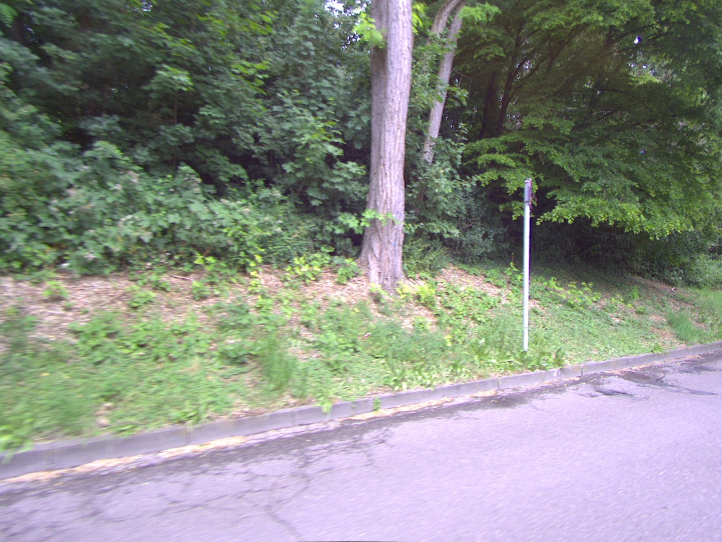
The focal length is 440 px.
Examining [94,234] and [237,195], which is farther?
[237,195]

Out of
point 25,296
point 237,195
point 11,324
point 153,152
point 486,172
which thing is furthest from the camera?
point 486,172

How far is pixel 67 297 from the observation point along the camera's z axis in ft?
17.5

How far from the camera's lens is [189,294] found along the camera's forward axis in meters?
6.04

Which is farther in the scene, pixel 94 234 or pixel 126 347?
pixel 94 234

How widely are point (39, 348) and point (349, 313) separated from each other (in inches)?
147

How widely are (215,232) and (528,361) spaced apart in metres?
5.12

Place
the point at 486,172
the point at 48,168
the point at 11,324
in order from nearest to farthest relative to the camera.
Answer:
the point at 11,324 → the point at 48,168 → the point at 486,172

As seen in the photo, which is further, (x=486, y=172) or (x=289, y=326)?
(x=486, y=172)

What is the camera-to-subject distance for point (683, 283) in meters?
17.6

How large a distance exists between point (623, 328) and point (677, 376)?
231cm

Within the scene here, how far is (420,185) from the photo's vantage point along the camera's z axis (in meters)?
9.76

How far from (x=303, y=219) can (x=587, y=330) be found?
19.2ft

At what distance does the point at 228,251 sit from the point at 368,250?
234 centimetres

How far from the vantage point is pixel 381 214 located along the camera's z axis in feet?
24.6

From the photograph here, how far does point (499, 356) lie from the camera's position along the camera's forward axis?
6.58 meters

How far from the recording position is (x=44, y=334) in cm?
446

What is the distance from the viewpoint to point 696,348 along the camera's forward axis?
9.93 metres

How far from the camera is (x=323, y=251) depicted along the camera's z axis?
7.91 m

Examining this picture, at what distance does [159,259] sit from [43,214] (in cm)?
152

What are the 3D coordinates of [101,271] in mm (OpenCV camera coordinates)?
(-3556, 8, 6018)

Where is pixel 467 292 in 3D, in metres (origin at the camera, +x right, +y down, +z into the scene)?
(2.08, 0.41, 8.73)

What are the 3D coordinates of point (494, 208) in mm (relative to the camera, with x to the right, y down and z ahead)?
(4104, -1841, 13752)
